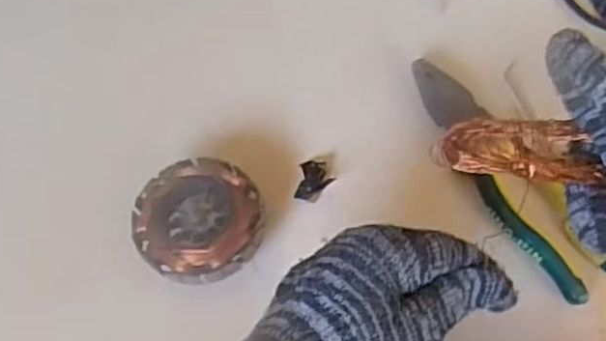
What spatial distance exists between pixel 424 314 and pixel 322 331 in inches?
1.97

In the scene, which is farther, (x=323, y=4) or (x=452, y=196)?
(x=323, y=4)

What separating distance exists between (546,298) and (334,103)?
0.637 feet

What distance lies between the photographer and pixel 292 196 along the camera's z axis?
1.550 ft

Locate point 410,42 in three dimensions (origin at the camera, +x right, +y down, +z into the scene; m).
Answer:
(0.077, -0.090, 0.506)

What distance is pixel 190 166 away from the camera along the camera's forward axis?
1.499 feet

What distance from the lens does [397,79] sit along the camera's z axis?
0.494 meters

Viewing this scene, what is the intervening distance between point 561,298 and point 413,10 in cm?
23.2

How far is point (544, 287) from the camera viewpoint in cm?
41.9

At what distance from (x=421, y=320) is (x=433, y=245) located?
36mm

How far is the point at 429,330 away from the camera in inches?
12.38

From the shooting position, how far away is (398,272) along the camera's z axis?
312mm

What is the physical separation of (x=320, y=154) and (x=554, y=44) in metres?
0.244

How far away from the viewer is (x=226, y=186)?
1.459 ft

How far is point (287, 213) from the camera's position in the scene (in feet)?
1.535

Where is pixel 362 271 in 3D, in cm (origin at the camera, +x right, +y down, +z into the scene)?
(2.7, 4.5, 30.9)

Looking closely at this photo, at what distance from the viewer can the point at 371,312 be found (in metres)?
0.302

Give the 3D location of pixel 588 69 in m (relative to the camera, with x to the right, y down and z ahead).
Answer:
(0.104, -0.037, 0.251)
